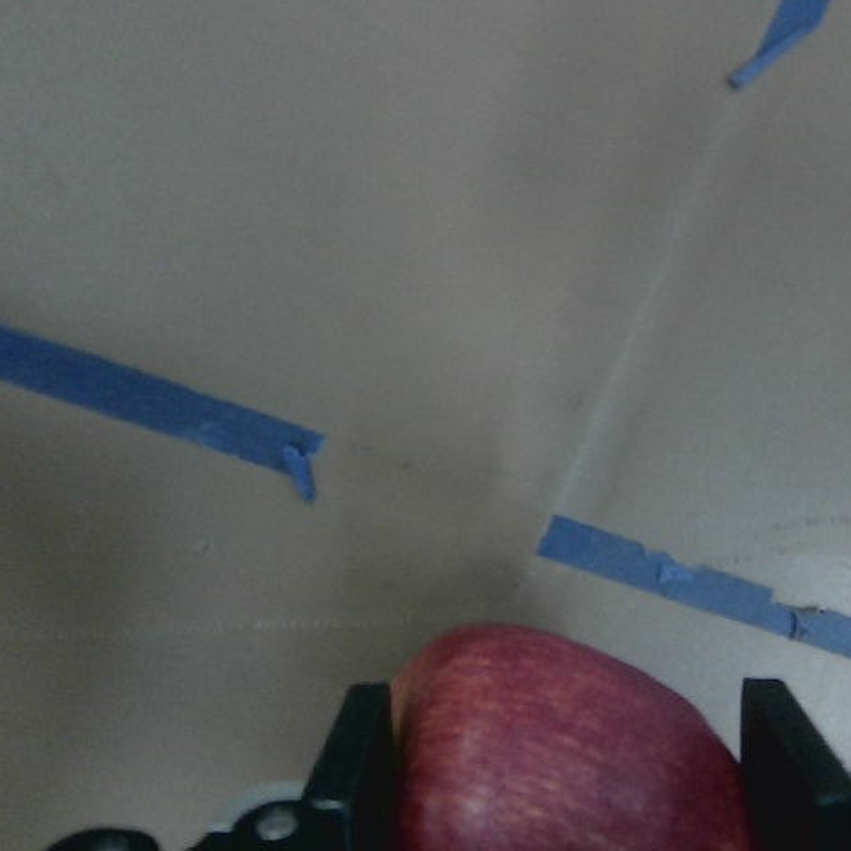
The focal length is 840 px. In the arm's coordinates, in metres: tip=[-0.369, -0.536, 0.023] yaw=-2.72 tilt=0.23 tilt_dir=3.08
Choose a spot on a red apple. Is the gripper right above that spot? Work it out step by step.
Red apple: pixel (537, 742)
Spot straight below the gripper: (561, 719)
Offset right in the picture ~ -0.011 m
Offset up in the picture ~ 0.010 m (measured parallel to the ground, though from here the point appears below the landing spot)
Picture right, in the arm's axes = (cos(yaw), sin(yaw)) = (cos(-2.72), sin(-2.72)) = (-0.912, -0.409)
Picture up, in the arm's axes = (-sin(yaw), cos(yaw)) = (0.409, -0.912)
Move = offset right * picture right + offset up * picture up = -0.011 * (-0.912, -0.409) + 0.010 * (0.409, -0.912) = (0.014, -0.005) m
New position = tip + move = (-0.369, -0.536) + (0.014, -0.005) = (-0.355, -0.541) m
Distance to move = sqrt(0.014**2 + (-0.005)**2) = 0.015 m
Lined up (within 0.02 m)? 0.015 < 0.02, so yes
